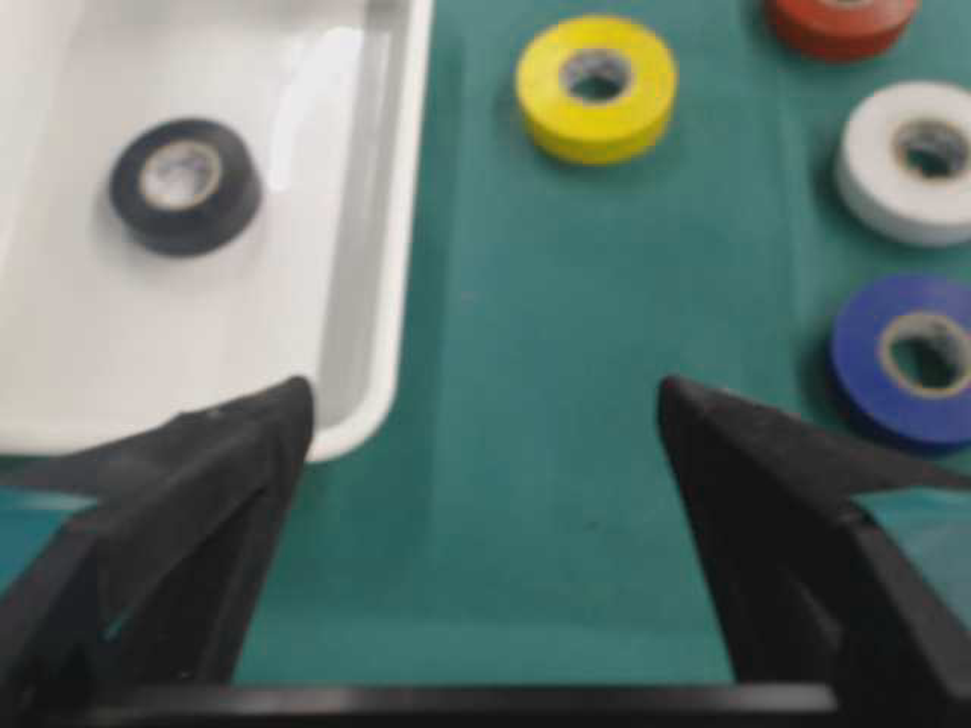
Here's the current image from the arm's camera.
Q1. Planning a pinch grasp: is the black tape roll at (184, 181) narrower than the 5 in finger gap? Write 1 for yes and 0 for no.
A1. 1

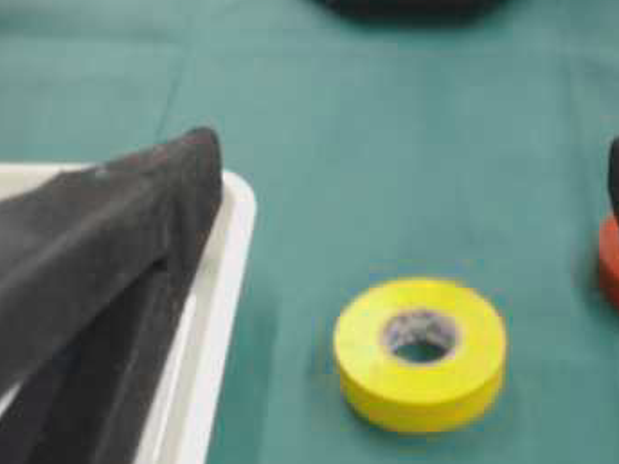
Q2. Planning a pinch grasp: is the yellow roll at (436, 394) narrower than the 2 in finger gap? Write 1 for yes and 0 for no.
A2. 0

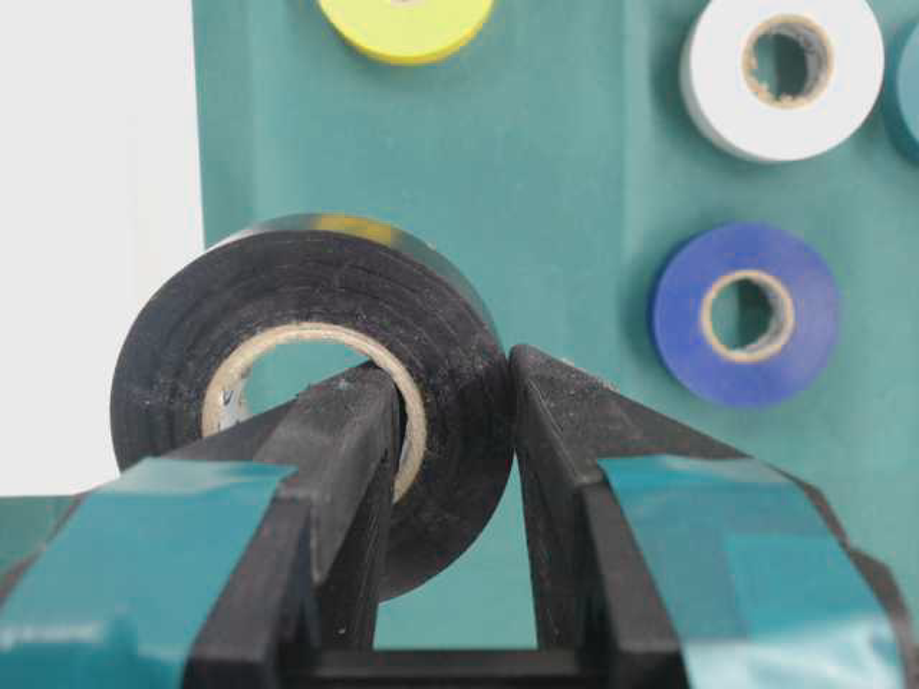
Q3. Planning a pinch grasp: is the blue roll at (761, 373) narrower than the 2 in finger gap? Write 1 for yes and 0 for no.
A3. 0

